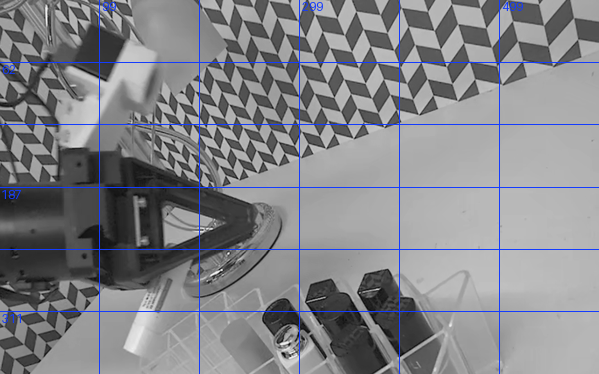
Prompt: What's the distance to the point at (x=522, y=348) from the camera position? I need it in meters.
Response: Roughly 0.263 m.

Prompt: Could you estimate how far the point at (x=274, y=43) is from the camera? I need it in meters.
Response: Roughly 0.664 m.

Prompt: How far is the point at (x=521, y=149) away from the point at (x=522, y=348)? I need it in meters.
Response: Roughly 0.211 m.

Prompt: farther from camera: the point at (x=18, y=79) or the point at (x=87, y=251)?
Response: The point at (x=18, y=79).

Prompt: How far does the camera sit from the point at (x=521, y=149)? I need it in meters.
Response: Roughly 0.432 m.

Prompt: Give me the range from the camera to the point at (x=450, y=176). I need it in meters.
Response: Roughly 0.451 m.

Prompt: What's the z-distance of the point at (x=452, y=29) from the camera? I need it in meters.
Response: Roughly 0.562 m.

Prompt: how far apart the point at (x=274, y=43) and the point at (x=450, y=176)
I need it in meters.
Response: Roughly 0.319 m.

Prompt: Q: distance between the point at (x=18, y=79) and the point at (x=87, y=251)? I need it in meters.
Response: Roughly 0.671 m.

